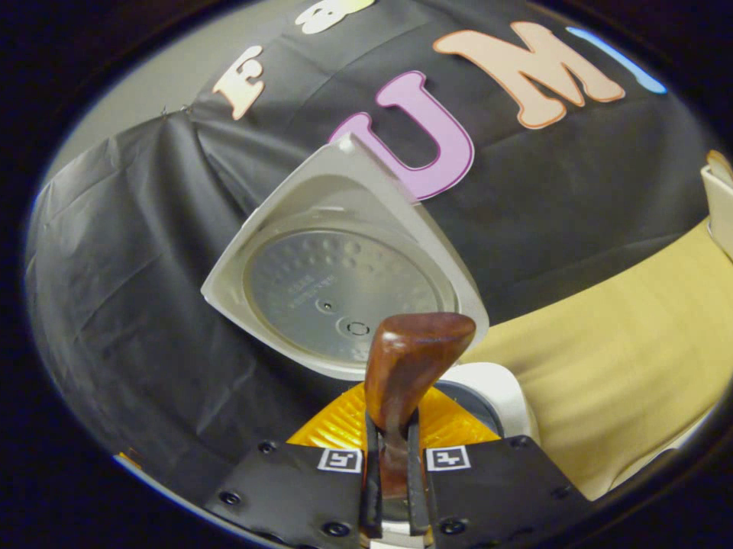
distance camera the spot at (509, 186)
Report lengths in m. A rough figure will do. around 0.40 metres
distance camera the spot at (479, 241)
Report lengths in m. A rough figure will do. around 0.50 metres
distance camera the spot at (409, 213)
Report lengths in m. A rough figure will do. around 0.13 metres
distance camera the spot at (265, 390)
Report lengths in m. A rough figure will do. around 0.44 metres
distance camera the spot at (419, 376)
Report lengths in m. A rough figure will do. around 0.08 metres
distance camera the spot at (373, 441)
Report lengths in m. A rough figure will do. around 0.08 metres
